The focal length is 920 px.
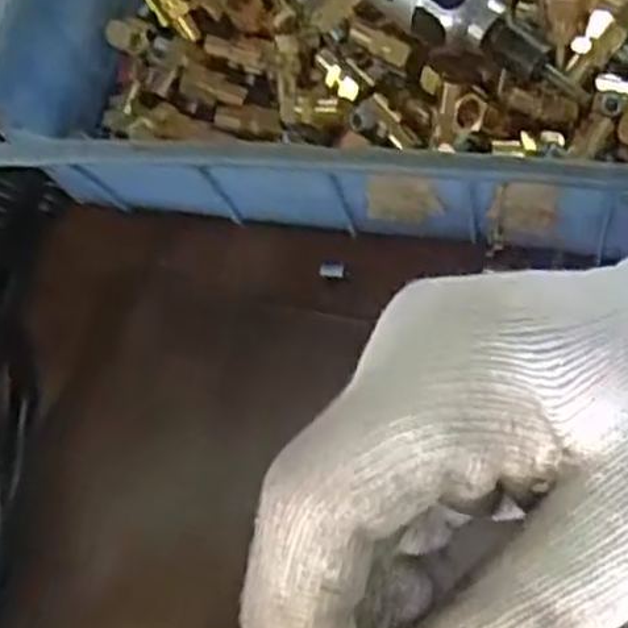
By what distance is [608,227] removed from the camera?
1.190 feet

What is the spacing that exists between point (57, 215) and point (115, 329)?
2.54 inches

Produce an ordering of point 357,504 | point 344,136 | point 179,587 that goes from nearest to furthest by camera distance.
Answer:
point 357,504 → point 179,587 → point 344,136

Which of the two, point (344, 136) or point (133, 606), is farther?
point (344, 136)

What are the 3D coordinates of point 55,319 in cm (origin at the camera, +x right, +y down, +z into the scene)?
(-11.4, 0.3, 44.3)

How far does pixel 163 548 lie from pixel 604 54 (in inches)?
10.48

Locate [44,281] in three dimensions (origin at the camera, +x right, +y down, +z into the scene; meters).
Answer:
(-0.120, -0.015, 0.449)

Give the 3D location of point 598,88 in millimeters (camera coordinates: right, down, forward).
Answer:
(119, -94, 373)

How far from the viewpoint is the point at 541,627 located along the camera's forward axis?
168mm

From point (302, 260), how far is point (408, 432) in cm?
26.2

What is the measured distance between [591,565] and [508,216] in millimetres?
228

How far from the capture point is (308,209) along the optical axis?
0.413m

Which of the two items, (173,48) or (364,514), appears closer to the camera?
(364,514)

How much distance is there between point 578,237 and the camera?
0.377 meters

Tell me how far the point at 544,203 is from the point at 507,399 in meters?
0.205

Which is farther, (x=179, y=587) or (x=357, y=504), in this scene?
(x=179, y=587)

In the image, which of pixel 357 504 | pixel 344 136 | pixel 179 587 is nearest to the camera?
pixel 357 504

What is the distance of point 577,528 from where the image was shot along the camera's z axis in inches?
6.85

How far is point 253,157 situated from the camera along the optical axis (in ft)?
1.188

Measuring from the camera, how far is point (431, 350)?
175mm

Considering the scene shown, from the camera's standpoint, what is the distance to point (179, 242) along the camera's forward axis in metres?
0.442

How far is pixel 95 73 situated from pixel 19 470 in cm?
18.5

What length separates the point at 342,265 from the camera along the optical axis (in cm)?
42.0
